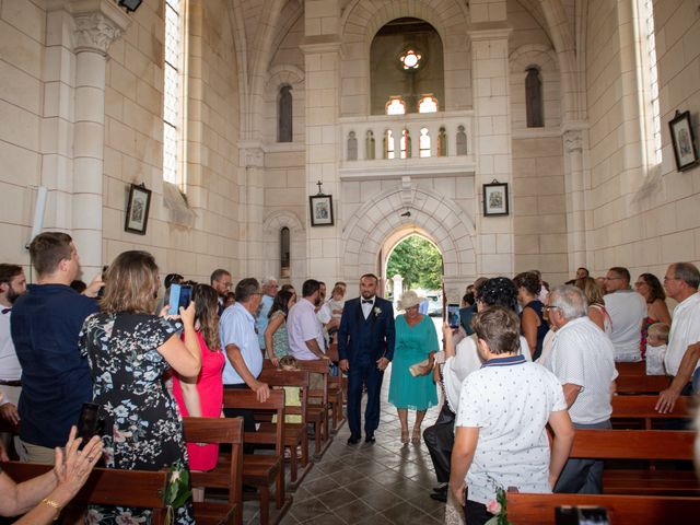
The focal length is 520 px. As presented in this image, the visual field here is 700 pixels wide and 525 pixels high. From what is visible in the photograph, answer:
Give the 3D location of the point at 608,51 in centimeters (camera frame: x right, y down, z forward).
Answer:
(480, -391, 959)

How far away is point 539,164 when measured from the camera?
12320mm

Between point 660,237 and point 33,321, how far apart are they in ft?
25.8

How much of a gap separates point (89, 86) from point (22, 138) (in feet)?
3.66

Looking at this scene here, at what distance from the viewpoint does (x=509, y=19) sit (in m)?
12.7

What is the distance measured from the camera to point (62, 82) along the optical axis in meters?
6.42

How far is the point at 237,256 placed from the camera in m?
12.2

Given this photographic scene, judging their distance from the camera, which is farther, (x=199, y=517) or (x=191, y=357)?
(x=199, y=517)

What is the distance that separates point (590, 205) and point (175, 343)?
1073 cm

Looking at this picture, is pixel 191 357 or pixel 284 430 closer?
pixel 191 357

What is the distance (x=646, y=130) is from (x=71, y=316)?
9.03 meters

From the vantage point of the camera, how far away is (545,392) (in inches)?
89.2

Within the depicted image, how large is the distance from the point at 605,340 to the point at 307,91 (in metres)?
9.18

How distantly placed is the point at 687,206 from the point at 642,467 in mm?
4267

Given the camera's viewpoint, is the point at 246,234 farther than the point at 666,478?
Yes

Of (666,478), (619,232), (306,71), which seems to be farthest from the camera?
(306,71)

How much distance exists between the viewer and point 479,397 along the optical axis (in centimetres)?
222

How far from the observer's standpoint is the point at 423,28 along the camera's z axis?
1482 centimetres

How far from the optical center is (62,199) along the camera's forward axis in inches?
254

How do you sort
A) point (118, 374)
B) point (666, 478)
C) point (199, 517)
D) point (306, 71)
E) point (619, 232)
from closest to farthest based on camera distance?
point (118, 374)
point (199, 517)
point (666, 478)
point (619, 232)
point (306, 71)

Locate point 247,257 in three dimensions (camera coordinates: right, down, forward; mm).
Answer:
(-2423, -117, 12258)

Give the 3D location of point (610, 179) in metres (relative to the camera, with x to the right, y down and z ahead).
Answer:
(4.93, -1.56, 9.78)

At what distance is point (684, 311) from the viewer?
12.2ft
